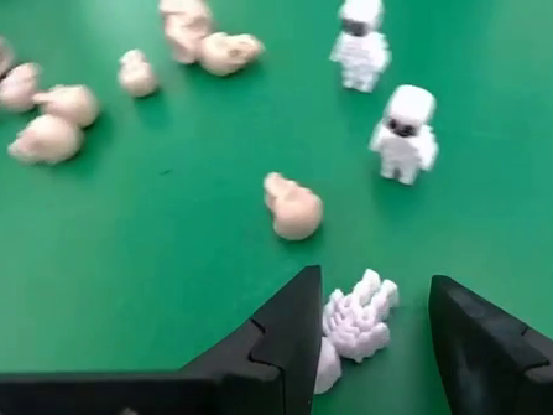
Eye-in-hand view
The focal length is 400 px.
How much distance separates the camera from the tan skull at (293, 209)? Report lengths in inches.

Approx. 4.5 in.

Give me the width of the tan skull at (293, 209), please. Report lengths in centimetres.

Approx. 1.8 cm.

